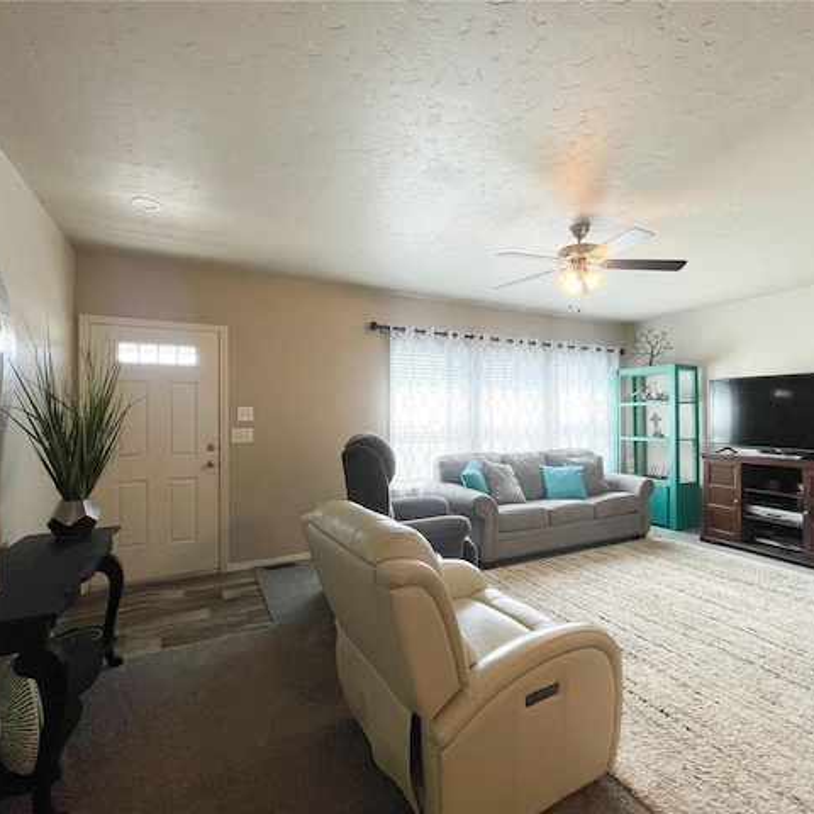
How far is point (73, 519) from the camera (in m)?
2.227
